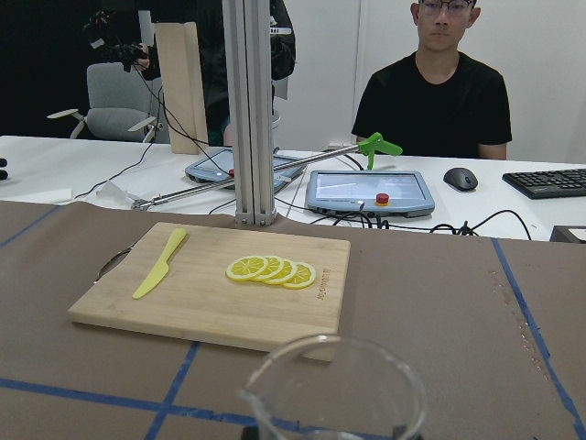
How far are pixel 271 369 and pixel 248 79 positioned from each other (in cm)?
43.7

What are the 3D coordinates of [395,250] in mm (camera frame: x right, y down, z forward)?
(161, 51, 674)

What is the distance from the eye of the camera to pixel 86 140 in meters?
1.534

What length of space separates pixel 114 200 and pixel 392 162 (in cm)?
80.4

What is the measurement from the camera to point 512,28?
2.261 m

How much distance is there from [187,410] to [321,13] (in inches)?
93.10

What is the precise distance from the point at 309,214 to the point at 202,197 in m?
0.282

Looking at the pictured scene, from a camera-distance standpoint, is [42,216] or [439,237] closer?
[439,237]

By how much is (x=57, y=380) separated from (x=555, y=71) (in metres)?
2.705

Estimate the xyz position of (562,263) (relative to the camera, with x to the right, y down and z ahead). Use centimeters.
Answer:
(40.8, 6.8, 64.1)

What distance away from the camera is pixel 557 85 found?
2351mm

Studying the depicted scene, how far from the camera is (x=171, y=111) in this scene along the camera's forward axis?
1346 millimetres

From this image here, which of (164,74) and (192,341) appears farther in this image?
(164,74)

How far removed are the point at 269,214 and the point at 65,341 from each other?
0.354 metres

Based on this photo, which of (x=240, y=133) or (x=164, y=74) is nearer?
(x=240, y=133)

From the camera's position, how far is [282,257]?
2.058 ft

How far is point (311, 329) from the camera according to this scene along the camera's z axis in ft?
1.613

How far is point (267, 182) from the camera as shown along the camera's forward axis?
69.8cm

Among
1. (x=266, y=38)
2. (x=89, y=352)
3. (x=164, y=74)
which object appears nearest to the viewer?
(x=89, y=352)

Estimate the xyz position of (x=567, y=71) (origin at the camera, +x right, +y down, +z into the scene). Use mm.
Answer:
(1497, -807, 2309)

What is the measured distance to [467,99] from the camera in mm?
1362

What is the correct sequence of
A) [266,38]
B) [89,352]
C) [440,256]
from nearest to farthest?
[89,352]
[266,38]
[440,256]

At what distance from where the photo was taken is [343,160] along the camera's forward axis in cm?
128.5
